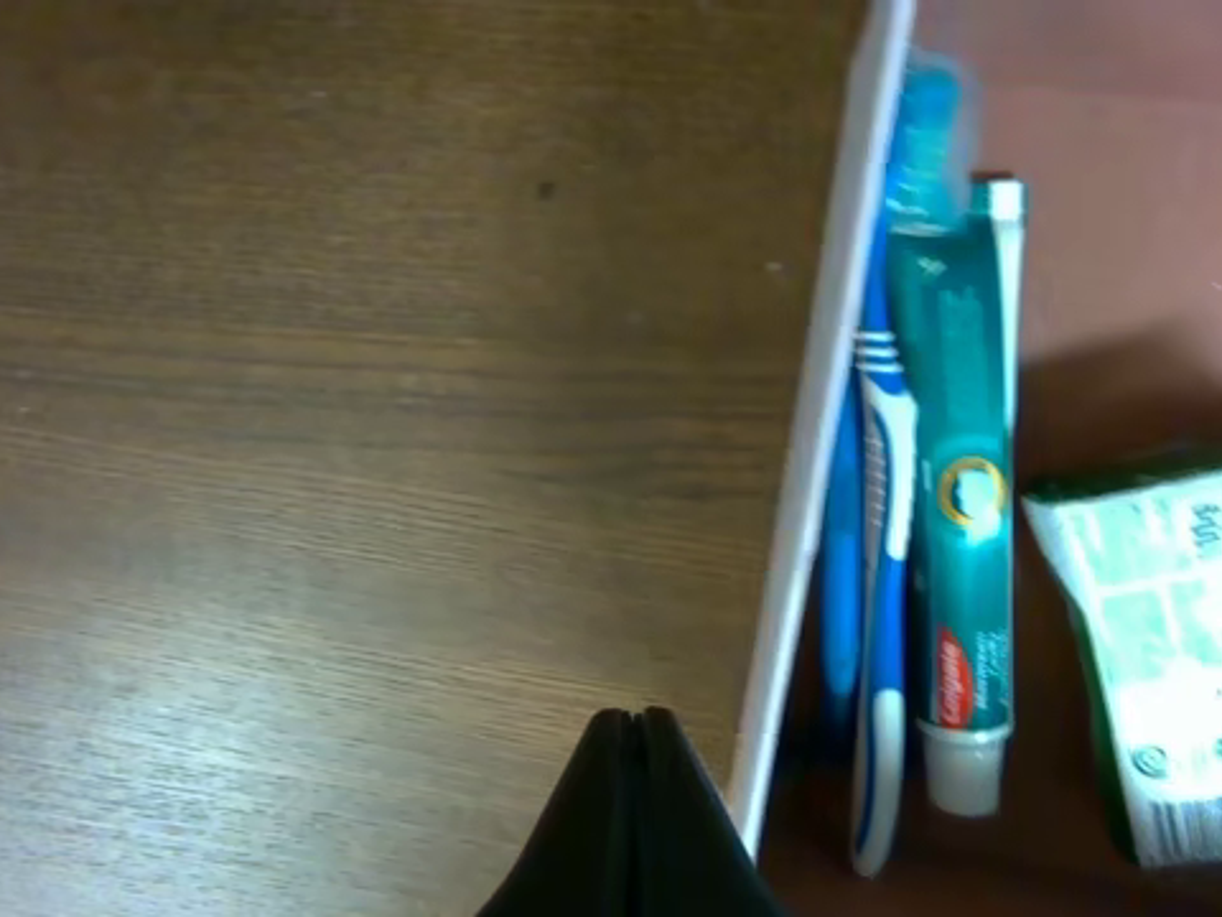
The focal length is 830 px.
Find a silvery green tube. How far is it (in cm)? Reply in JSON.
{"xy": [955, 268], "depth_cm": 18.3}
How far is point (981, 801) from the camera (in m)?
0.194
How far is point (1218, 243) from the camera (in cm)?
18.4
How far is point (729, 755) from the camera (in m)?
0.225
